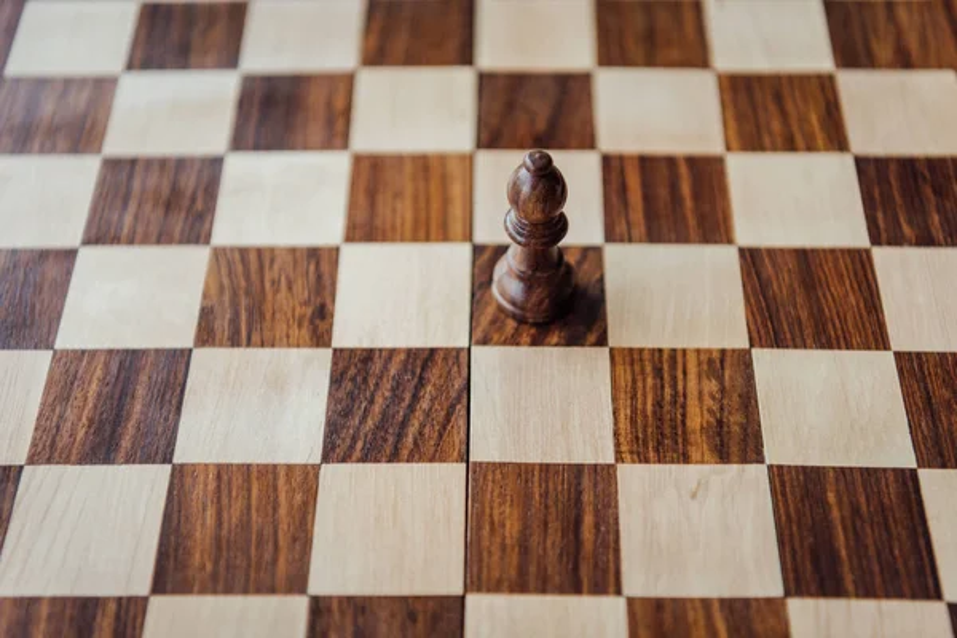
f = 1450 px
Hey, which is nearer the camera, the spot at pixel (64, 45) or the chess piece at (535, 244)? The chess piece at (535, 244).
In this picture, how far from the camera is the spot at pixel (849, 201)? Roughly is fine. 507 mm.
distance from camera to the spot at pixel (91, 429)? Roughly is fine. 460 mm.
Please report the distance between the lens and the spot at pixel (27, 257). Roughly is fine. 499 mm.
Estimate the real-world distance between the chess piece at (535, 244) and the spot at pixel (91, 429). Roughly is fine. 153 mm.
